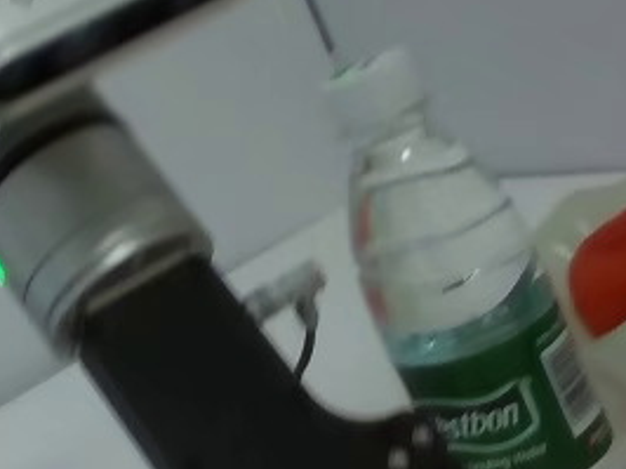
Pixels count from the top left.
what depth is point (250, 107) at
Around 109.6 cm
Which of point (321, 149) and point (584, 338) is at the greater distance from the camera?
Point (321, 149)
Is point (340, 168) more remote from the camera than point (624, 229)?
Yes
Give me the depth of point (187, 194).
Around 107.6 cm
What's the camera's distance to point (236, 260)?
Around 110.0 cm
